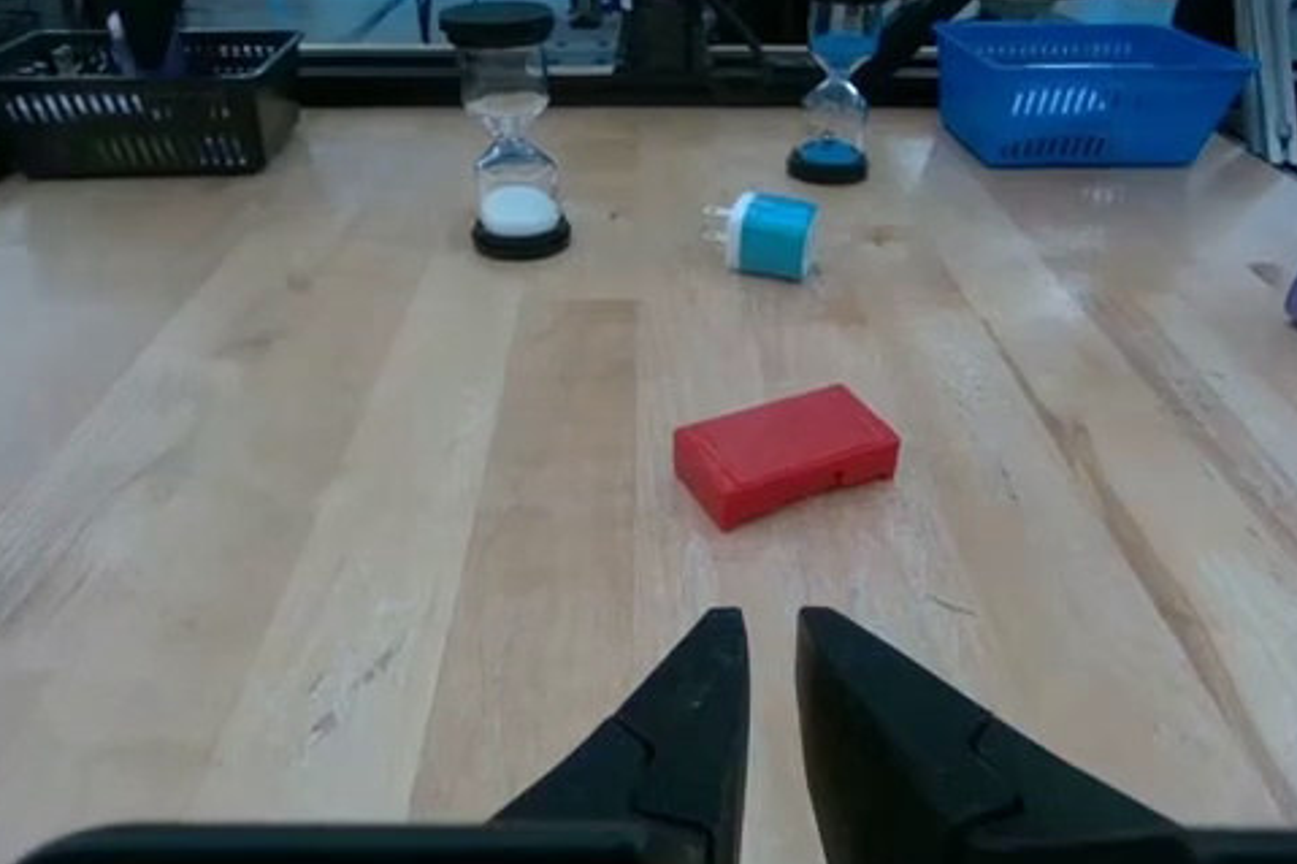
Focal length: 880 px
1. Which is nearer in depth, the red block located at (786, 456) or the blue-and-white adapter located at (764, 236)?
red block
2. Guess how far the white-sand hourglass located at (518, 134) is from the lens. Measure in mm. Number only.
384
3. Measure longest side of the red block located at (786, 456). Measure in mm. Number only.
64
